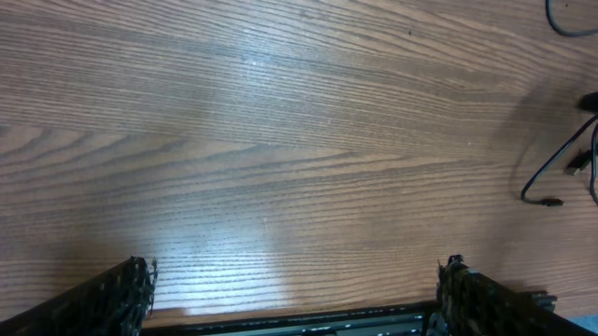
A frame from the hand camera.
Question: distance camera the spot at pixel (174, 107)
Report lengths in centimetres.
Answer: Roughly 28.3 centimetres

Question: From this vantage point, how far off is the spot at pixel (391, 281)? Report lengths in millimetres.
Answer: Roughly 401 millimetres

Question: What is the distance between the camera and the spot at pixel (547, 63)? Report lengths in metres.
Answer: Roughly 0.395 metres

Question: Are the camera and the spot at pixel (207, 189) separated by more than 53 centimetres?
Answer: Nope

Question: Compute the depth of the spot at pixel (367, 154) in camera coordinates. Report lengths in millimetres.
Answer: Roughly 350 millimetres

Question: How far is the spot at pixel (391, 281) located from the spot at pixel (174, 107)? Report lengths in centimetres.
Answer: Roughly 33.6 centimetres

